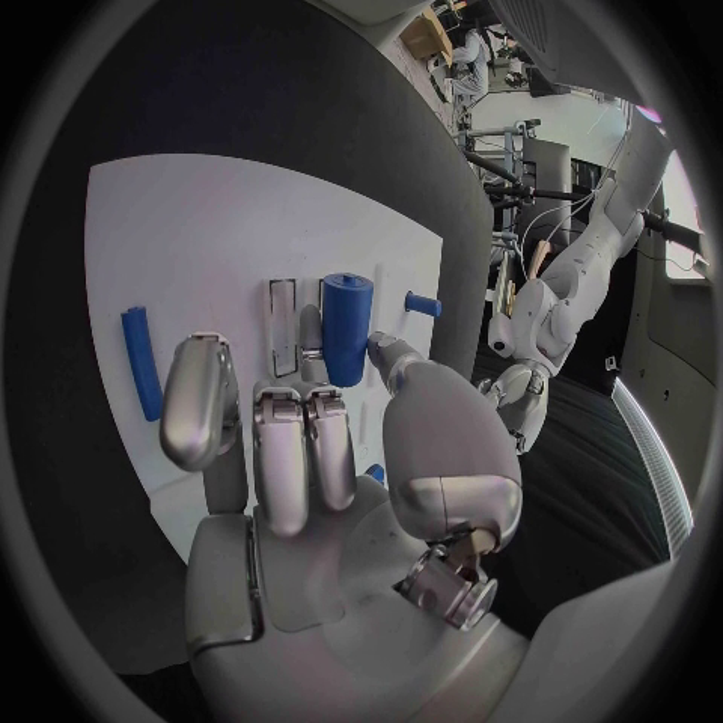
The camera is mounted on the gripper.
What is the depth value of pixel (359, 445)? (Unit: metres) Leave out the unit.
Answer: 0.247
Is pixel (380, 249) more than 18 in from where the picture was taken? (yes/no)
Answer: No.
